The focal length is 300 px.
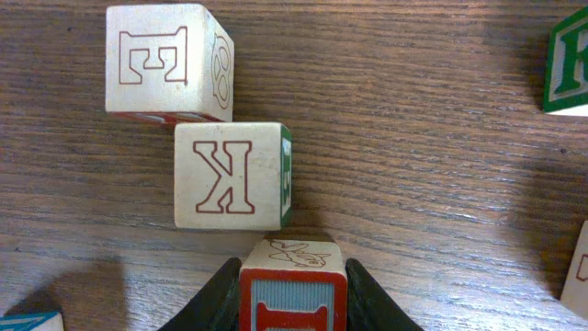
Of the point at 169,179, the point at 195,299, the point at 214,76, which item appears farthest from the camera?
the point at 169,179

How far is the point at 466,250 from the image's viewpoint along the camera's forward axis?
106 mm

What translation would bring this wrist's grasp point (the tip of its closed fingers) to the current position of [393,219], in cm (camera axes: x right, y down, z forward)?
(3.7, -1.5, 1.4)

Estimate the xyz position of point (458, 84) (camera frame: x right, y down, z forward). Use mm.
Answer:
(60, -29, 106)

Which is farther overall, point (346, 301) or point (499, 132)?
point (499, 132)

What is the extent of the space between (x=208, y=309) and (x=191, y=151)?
41 millimetres

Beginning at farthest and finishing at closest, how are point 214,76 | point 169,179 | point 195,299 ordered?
1. point 169,179
2. point 214,76
3. point 195,299

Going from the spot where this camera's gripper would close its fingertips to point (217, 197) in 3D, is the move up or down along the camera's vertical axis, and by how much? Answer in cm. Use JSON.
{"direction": "up", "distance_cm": 2.6}

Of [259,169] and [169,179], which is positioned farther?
[169,179]

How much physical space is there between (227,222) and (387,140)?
0.209 feet

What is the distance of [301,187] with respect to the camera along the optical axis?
0.11 m

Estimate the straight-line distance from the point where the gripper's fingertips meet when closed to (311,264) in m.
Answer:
0.01

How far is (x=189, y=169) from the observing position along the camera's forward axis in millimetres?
83

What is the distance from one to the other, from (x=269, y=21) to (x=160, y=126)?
5.9cm

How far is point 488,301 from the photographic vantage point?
0.10 meters

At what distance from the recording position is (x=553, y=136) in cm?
10.3

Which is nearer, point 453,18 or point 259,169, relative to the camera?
point 259,169

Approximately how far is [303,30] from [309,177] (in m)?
0.06

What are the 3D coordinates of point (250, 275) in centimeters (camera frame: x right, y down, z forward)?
(-1.1, 3.0, 7.9)

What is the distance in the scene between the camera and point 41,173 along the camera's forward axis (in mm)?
122

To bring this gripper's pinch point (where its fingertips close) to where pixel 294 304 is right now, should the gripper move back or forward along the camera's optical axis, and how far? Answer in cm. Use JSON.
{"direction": "back", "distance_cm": 1.7}

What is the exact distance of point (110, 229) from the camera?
0.12 metres

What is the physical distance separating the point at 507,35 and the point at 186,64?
0.11 metres

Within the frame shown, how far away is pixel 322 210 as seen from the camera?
0.364ft

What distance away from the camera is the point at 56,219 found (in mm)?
122

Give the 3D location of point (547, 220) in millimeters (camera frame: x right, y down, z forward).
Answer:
(90, 19, 103)
